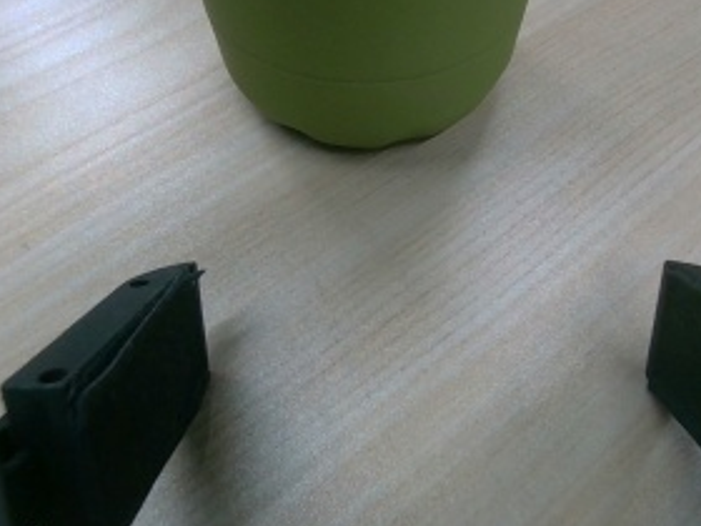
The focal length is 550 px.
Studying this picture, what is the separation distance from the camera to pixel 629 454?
0.094m

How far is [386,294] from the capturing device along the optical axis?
111mm

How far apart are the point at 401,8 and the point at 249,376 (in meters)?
0.071

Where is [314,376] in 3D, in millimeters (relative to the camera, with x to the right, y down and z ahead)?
(-7, 21, 104)

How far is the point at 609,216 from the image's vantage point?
0.117 meters

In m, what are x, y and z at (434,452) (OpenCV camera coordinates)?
(0.015, 0.034, 0.096)

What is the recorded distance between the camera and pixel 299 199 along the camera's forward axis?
0.122 m

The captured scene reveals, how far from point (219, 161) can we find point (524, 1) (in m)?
0.075

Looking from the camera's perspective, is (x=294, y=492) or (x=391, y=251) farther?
(x=391, y=251)

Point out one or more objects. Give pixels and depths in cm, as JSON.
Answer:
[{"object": "green bottle", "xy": [366, 43], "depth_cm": 9.5}]

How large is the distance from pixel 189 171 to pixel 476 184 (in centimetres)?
6.6

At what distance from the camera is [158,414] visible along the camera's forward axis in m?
0.073

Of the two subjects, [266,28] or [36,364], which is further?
[266,28]

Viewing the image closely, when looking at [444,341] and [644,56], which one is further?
[644,56]

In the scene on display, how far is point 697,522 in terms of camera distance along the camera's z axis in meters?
0.089

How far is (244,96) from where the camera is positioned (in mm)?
137

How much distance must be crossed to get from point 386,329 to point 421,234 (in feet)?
0.075

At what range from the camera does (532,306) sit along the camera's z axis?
0.108m
